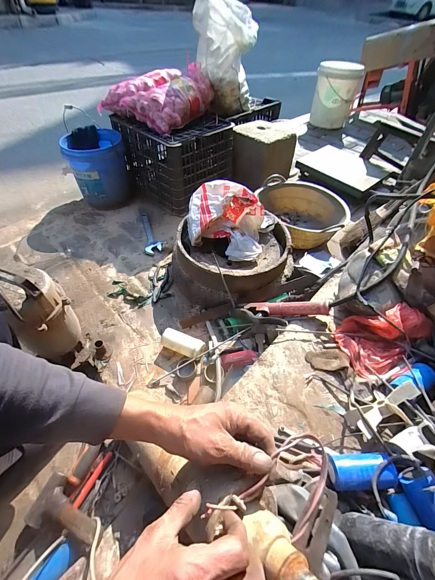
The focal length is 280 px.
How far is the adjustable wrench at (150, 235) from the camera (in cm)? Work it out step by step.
Edges: (145, 212), (149, 256)
Physical span across the line of sight ≈ 19.0 cm
Span in the image = √((149 - 145)² + (256 - 212)²) = 44 px
Depth = focal length · physical span / span in the image = 280 · 19.0 / 44 = 120.9 cm
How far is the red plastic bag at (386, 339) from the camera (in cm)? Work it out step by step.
Edges: (352, 368), (428, 318)
Physical span across the line of sight ≈ 20.8 cm
Span in the image = √((428 - 352)² + (368 - 318)²) = 91 px
Depth = focal length · physical span / span in the image = 280 · 20.8 / 91 = 64.0 cm
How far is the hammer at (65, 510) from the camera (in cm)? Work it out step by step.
Edges: (27, 512), (95, 536)
Physical span across the line of sight ≈ 13.3 cm
Span in the image = √((95 - 27)² + (536 - 512)²) = 72 px
Depth = focal length · physical span / span in the image = 280 · 13.3 / 72 = 51.7 cm
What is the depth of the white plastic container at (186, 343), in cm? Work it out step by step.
Edges: (161, 334), (203, 351)
Physical span across the line of sight ≈ 13.0 cm
Span in the image = √((203 - 161)² + (351 - 334)²) = 45 px
Depth = focal length · physical span / span in the image = 280 · 13.0 / 45 = 80.9 cm
